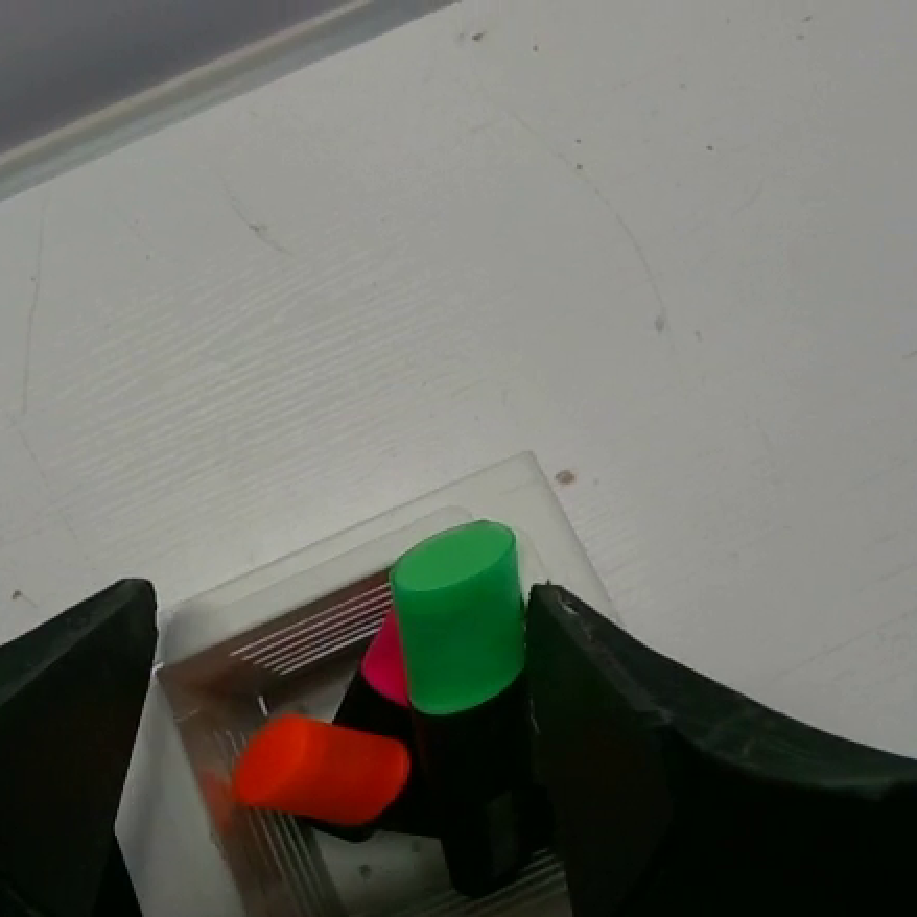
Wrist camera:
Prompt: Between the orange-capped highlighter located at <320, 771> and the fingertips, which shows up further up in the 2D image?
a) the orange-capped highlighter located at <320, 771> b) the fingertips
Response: b

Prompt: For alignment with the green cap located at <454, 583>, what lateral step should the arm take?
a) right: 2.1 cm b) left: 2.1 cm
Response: a

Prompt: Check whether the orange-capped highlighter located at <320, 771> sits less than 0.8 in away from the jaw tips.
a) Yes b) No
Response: b

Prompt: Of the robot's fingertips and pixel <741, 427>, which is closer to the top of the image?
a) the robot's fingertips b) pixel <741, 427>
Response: b

